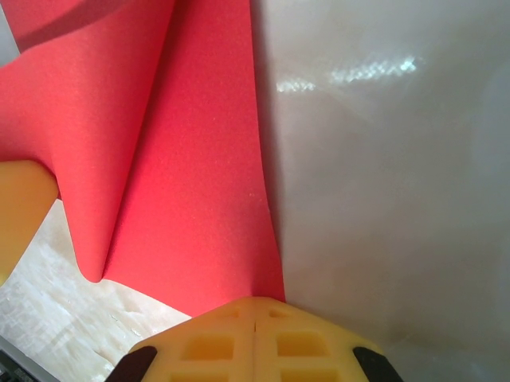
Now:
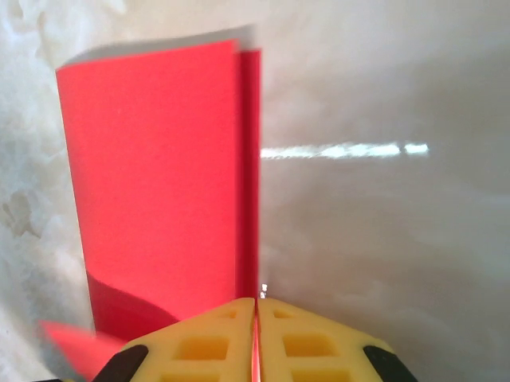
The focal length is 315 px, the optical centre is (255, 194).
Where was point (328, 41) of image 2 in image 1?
out of view
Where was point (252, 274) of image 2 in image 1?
moved
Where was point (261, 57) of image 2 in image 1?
out of view
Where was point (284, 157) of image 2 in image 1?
moved
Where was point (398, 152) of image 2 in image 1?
moved
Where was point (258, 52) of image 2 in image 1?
out of view
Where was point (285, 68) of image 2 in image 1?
out of view
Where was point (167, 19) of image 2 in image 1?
out of view
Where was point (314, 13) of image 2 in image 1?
out of view
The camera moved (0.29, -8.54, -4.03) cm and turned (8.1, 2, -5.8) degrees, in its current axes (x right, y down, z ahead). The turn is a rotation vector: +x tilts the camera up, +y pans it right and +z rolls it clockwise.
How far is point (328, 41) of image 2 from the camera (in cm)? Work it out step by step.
Same point in image 1: out of view, so can't triangulate
Depth ~ 7.0 cm
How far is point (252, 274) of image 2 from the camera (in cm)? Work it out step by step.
Same point in image 1: it moved, so can't triangulate
Depth ~ 9.6 cm
